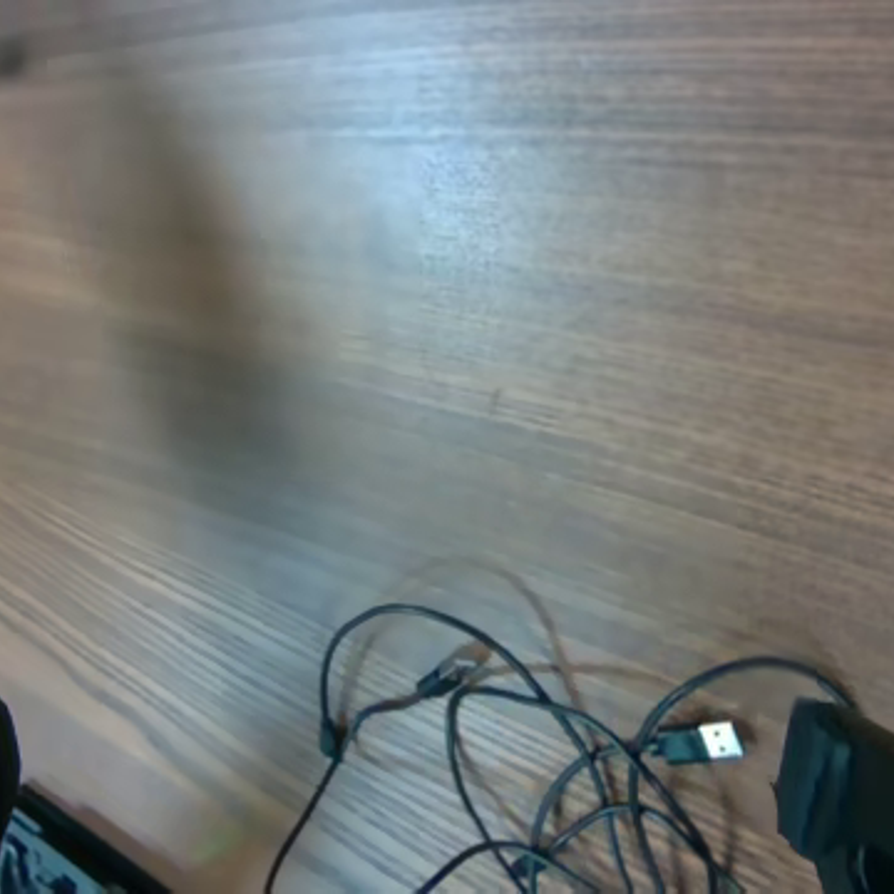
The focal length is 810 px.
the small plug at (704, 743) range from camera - 29.2 centimeters
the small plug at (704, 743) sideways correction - Right by 10.6 centimeters
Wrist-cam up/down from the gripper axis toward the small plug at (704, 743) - Down
